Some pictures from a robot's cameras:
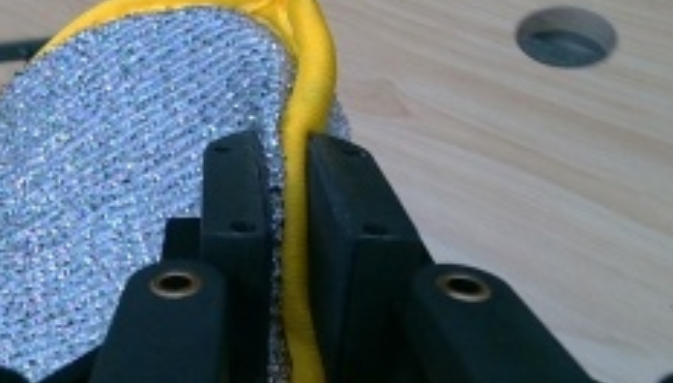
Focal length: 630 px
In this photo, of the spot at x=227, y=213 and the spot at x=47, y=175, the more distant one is the spot at x=47, y=175.
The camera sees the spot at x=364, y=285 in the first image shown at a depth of eight centimetres.
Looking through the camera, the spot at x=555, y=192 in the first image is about thirty-one centimetres away.
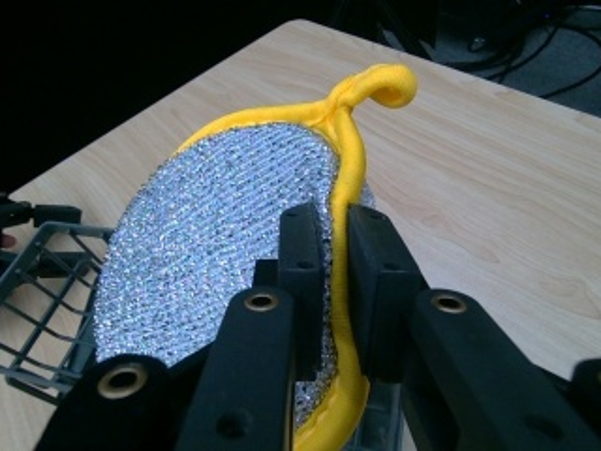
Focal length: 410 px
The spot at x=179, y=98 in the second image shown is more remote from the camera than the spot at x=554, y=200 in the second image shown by twenty-one centimetres.
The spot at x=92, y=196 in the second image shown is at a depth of forty-three centimetres.
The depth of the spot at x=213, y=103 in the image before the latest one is twelve centimetres.
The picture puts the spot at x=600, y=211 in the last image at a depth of thirty centimetres.
